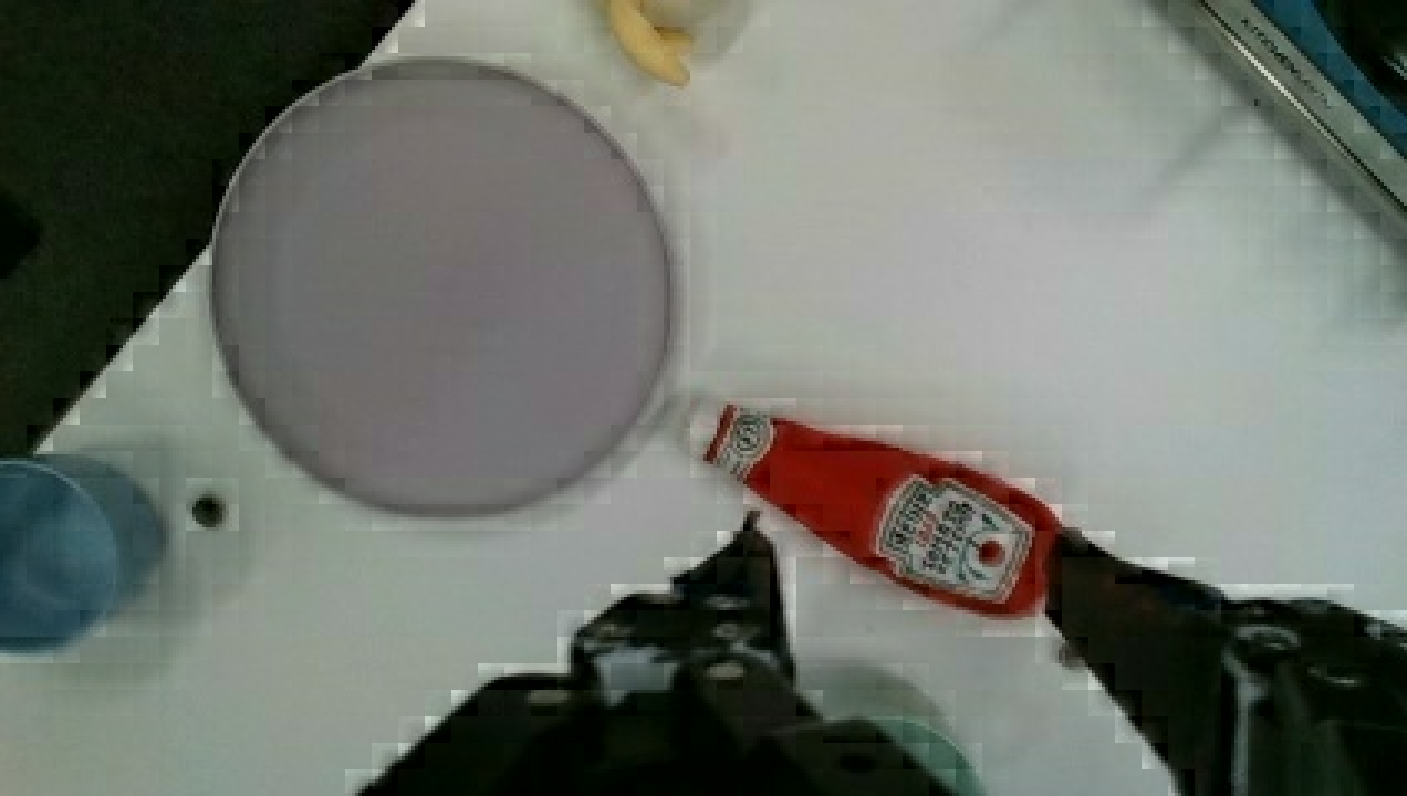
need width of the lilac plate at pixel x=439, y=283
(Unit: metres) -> 0.234 m
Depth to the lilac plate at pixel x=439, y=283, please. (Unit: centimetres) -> 55.1 cm
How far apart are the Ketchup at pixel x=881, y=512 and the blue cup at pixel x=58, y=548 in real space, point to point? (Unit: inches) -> 17.0 in
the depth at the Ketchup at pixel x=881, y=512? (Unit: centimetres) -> 52.9 cm
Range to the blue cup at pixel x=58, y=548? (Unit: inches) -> 21.3 in
